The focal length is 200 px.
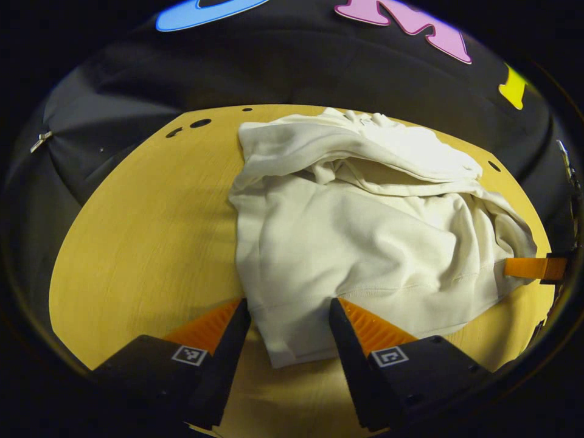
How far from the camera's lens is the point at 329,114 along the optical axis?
0.356m

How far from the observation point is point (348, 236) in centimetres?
16.2

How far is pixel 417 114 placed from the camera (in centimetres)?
37.9

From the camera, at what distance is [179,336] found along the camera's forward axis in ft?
0.239

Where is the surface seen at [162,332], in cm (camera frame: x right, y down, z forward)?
(-11.3, 11.2, 11.4)

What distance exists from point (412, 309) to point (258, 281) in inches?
5.00

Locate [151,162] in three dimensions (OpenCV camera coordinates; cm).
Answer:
(-27.1, -12.6, 29.2)

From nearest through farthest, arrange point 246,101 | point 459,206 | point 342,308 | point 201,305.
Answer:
point 342,308 < point 201,305 < point 459,206 < point 246,101

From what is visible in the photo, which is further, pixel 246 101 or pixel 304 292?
pixel 246 101

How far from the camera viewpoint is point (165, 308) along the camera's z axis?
130mm

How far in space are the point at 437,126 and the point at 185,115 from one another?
2.455 feet

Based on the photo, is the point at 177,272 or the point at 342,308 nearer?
the point at 342,308

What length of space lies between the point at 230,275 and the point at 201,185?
0.148 m

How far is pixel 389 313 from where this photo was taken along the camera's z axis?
0.117 m

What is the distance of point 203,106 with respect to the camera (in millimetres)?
452

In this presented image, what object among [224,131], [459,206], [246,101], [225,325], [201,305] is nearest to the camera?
[225,325]

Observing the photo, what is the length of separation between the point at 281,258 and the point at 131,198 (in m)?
0.265

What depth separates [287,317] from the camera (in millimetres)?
124

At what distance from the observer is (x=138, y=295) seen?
0.438 ft

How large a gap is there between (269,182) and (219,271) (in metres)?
0.112

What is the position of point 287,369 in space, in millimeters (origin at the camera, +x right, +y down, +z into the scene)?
(-3, 126, 103)

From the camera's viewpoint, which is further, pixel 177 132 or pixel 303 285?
pixel 177 132

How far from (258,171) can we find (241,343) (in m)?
0.158
